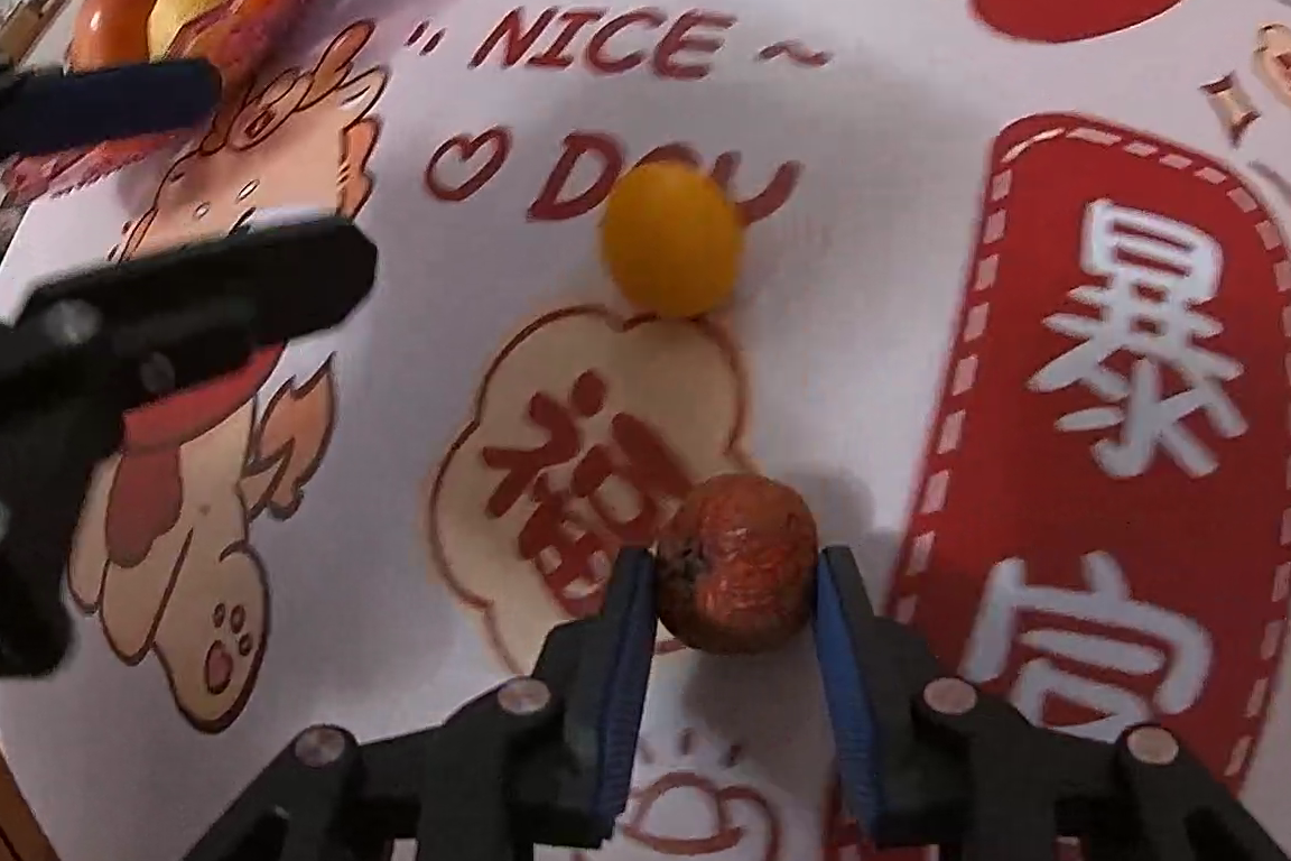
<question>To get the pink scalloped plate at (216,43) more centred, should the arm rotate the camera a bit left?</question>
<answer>yes</answer>
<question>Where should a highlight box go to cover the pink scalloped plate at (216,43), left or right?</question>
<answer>left</answer>
